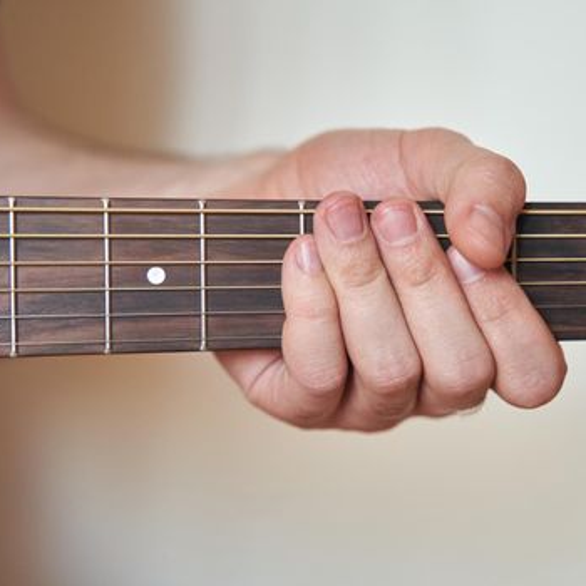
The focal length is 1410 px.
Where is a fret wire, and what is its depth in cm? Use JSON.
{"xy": [12, 273], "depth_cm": 43.2}
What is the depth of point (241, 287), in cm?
44.3
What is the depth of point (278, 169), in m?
0.528
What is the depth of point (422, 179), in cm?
47.3
